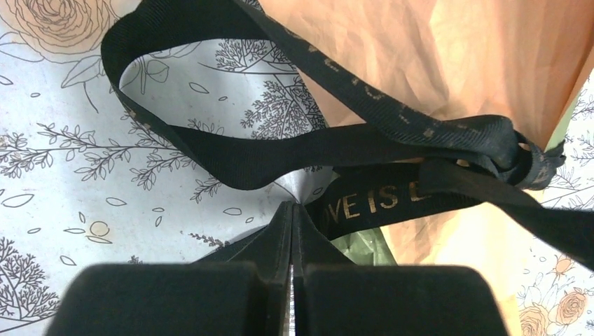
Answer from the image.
### Compute the norm of the vector from the point at (566,164) to the point at (528,24). Use m.
0.145

### Is the point at (528,24) at less than 0.07 m from the camera? Reply YES or NO.
NO.

### Given 0.1 m, is the point at (566,164) nearer the camera than that? Reply YES or NO.
NO.

### Work out how far the point at (185,89) is from the camera's viewpoint. Use m.
0.132

### How much distance separates the camera from the point at (477,77)? Use m.
0.104

### Would the point at (17,123) be more than 0.05 m from the camera in this shot? Reply YES or NO.
YES.

### Distance of the point at (263,38) from the lens? Use m.
0.136

### From where this photo was taken, how far away is the point at (301,193)? Use m.
0.153

